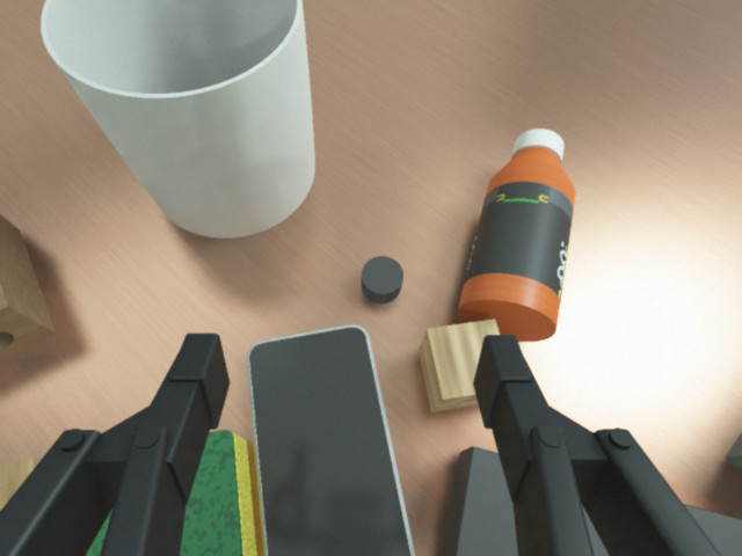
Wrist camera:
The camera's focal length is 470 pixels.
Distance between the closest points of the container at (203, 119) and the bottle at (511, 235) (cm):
10.9
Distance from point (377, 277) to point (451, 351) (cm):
6.4
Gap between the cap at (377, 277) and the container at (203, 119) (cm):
6.3
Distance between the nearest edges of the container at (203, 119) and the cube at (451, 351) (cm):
11.7
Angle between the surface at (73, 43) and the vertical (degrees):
0
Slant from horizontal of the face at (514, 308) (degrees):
89
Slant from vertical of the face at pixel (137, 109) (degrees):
0
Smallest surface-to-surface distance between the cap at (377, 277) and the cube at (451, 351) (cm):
3.3
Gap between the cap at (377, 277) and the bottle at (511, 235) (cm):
3.4
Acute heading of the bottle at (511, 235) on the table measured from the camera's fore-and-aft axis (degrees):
13
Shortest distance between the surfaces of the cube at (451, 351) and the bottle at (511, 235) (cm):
0.4
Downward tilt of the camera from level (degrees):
65
